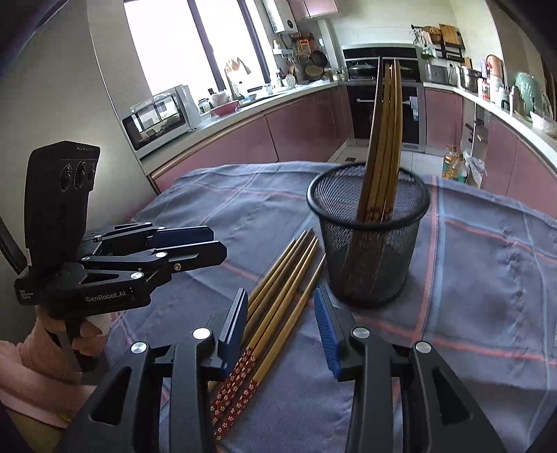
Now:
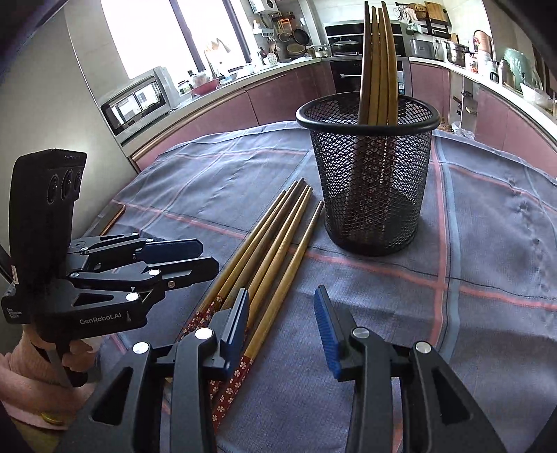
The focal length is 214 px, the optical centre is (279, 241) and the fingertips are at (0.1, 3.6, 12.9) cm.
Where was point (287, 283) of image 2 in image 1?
[290, 324]
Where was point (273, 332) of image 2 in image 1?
[277, 364]
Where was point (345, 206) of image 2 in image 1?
[343, 265]
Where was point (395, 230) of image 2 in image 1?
[382, 288]
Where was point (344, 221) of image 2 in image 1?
[342, 278]
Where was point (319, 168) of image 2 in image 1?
[323, 235]
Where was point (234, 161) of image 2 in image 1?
[250, 201]
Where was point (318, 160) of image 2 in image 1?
[322, 230]
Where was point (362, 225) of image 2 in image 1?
[355, 283]
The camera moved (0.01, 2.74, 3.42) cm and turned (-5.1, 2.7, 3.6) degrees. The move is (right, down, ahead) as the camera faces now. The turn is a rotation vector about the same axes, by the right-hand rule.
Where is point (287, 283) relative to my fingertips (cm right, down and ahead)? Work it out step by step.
Same point in image 1: (290, 324)
Lens distortion: too large to triangulate
Estimated depth ≈ 14.8 cm
Right of the camera = (x - centre x) × depth / focal length = (287 - 279) × 14.8 / 214 = 0.6 cm
Down from the camera = (y - centre y) × depth / focal length = (283 - 241) × 14.8 / 214 = 2.9 cm
Offset = (right, down, depth) - fingertips = (0.6, 2.9, 14.8) - (0.1, 3.6, 12.9) = (0.5, -0.7, 1.9) cm
Between the fingers? no
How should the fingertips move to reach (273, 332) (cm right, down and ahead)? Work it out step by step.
Same point in image 1: (277, 364)
Lens distortion: too large to triangulate
Estimated depth ≈ 12.9 cm
Right of the camera ≈ -0.4 cm
Down from the camera ≈ 5.8 cm
Offset = (right, down, depth) - fingertips = (-0.4, 5.8, 12.9) - (0.1, 3.6, 12.9) = (-0.5, 2.2, 0.0) cm
Between the fingers? no
